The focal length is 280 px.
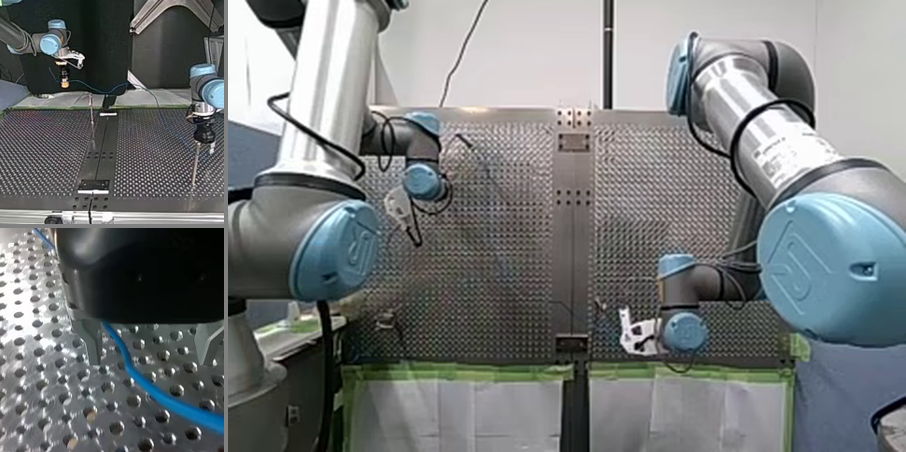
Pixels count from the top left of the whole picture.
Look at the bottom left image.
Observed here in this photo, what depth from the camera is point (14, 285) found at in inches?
10.17

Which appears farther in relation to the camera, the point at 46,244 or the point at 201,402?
the point at 46,244

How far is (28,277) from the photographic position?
26.2 cm

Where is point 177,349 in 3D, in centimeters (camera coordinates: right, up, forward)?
(4.6, -0.6, 19.6)

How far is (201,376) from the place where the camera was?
181 mm

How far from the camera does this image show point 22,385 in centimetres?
19.6

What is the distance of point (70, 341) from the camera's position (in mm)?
213

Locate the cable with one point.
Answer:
(170, 400)

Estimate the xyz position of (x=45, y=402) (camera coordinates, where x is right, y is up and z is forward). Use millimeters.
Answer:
(-43, -41, 185)

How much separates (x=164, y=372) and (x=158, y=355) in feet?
0.047

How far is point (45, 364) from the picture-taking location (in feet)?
0.667

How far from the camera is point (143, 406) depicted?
17.5 centimetres

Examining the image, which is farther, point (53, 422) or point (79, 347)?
point (79, 347)

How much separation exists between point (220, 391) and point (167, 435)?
4.4cm

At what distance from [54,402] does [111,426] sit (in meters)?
0.041

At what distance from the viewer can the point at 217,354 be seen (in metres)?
0.189

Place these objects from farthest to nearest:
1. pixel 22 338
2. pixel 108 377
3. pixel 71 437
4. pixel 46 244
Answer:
pixel 46 244
pixel 22 338
pixel 108 377
pixel 71 437
